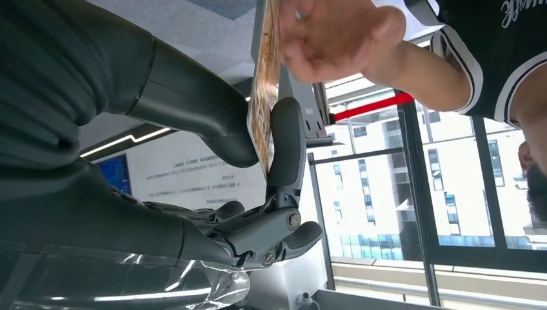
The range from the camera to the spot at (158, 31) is 2.0 meters.
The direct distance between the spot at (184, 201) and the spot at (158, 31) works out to 2.9 meters.
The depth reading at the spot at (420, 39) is 3.2 meters.
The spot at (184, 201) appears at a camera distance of 4.4 meters.
